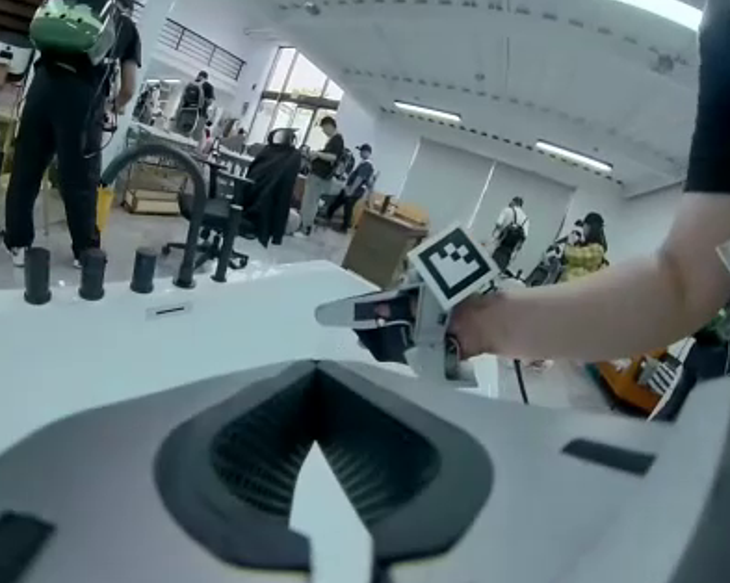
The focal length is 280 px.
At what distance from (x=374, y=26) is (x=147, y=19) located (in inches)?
98.41

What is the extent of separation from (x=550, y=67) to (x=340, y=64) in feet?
10.137

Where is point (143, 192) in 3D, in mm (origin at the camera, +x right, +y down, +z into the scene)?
(-1952, -806, 1900)

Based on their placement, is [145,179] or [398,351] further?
[145,179]

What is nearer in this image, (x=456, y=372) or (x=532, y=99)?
(x=456, y=372)

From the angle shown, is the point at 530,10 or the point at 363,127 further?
the point at 363,127

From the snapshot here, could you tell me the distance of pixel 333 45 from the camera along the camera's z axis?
9.822ft

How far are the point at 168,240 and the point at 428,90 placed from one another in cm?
411.7

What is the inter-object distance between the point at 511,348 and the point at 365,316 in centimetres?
14.4

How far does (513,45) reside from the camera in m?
2.028

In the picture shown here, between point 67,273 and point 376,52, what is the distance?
164.00 inches

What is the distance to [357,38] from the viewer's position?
268.1 centimetres

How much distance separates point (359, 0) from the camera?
193.7 centimetres

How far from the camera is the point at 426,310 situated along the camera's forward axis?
271mm

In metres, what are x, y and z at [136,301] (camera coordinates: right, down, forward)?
(-0.413, 0.040, 0.421)

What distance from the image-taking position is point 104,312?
37.0 centimetres

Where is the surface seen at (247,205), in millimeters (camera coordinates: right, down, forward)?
(-744, -537, 1623)

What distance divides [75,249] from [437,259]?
5.710 ft

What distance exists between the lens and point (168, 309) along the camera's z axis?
0.485 metres

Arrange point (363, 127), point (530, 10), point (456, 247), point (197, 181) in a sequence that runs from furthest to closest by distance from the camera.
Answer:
1. point (363, 127)
2. point (530, 10)
3. point (197, 181)
4. point (456, 247)

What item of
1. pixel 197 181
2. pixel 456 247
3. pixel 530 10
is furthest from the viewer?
pixel 530 10

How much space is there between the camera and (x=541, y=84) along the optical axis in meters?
2.516

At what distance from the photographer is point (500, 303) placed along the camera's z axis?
256 mm
